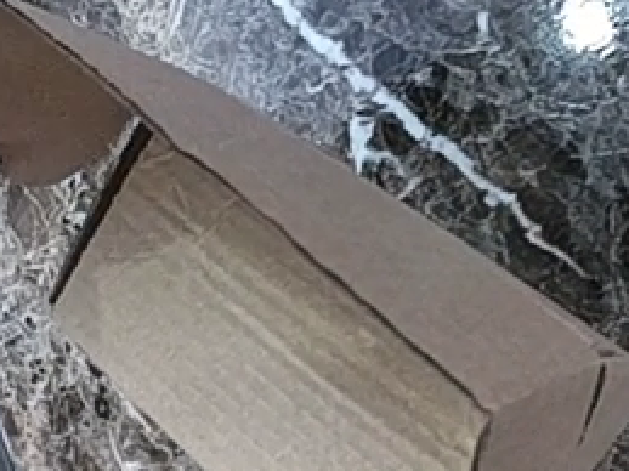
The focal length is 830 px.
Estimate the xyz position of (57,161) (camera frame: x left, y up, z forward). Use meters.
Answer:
(0.056, 0.015, 0.175)

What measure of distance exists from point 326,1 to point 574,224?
4.81 inches

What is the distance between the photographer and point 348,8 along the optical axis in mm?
286

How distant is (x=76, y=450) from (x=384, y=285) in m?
0.239

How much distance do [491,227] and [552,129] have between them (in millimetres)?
35

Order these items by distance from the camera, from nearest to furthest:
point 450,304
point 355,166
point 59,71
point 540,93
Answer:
1. point 450,304
2. point 59,71
3. point 540,93
4. point 355,166

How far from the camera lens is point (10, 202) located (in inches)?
14.07

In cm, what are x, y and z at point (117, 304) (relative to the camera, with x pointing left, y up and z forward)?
(4.2, -1.5, 17.5)

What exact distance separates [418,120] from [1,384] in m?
0.214

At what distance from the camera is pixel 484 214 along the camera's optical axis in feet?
0.821

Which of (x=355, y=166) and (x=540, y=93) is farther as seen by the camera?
(x=355, y=166)

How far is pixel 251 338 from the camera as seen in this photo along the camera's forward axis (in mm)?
159

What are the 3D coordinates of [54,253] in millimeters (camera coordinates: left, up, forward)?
(109, -9, 338)

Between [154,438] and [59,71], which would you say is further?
[154,438]

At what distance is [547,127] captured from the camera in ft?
0.803

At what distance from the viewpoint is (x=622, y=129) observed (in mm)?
233

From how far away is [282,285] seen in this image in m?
0.156

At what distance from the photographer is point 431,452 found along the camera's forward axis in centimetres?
13.7

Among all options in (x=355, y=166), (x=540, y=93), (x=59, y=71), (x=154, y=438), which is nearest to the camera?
(x=59, y=71)

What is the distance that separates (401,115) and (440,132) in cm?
1.5

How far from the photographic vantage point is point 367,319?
0.481 feet

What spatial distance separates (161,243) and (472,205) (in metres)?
0.115
